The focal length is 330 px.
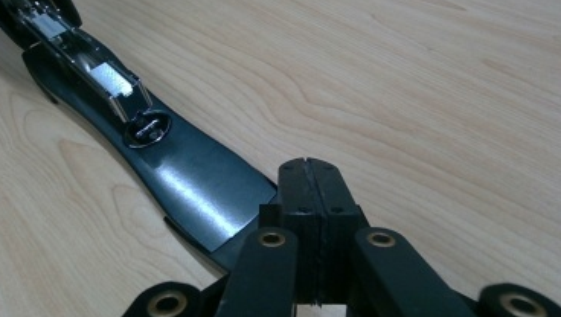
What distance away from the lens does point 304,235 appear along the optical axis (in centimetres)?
7.5

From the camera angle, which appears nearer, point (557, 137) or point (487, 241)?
point (487, 241)

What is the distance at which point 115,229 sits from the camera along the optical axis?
0.169 m

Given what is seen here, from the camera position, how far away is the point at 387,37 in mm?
251

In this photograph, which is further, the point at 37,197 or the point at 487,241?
the point at 37,197

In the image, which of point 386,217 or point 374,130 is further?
point 374,130

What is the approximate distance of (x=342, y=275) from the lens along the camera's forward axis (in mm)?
77

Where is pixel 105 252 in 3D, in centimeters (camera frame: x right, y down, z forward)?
(-8.7, 4.7, 16.2)

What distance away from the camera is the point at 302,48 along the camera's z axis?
0.249m

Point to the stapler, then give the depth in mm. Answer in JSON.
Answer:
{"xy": [185, 182], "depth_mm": 167}

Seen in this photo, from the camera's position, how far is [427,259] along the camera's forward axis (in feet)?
0.502

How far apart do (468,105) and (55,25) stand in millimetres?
264

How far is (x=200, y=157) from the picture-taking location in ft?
0.574

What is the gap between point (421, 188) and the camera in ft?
0.575

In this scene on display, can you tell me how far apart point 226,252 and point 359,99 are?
0.423 feet

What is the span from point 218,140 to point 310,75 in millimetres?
80

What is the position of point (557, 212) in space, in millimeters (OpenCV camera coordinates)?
(137, 27, 164)

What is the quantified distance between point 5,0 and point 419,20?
0.285m
